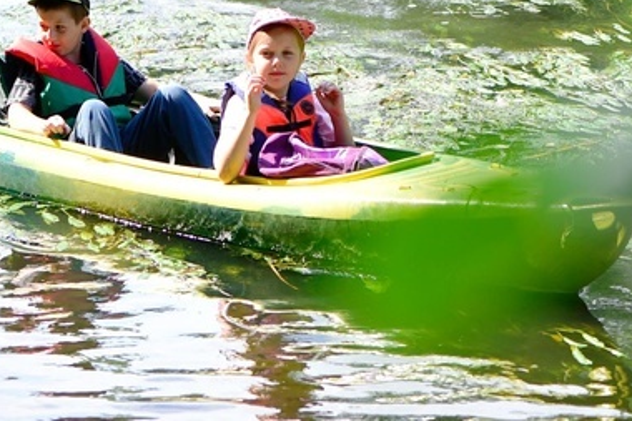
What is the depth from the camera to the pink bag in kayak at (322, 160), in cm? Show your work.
Opposite edges: (257, 160), (387, 160)
Actual span across the line of sight ≈ 37.3 cm
Apparent span = 387 - 257 = 130 px
Focal length ≈ 3250 px
Depth = focal length × actual span / apparent span = 3250 × 37.3 / 130 = 932.5 cm
